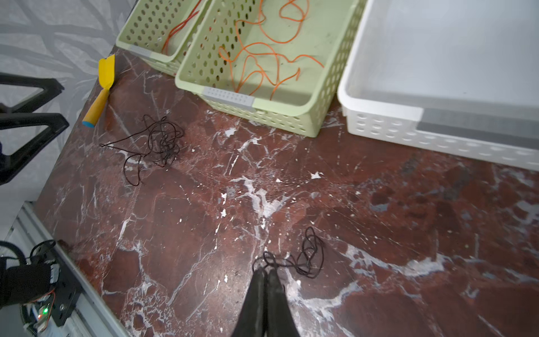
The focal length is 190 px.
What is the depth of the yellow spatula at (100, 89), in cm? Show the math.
Actual size ≈ 19.9 cm
Endpoints: (90, 127), (110, 55)
Apparent size = sqrt((110 - 90)^2 + (127 - 55)^2) = 75 px
Depth = focal length * actual size / apparent size = 190 * 19.9 / 75 = 50.4 cm
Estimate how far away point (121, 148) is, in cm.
43.0
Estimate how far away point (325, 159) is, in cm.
24.5
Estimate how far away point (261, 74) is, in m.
0.317
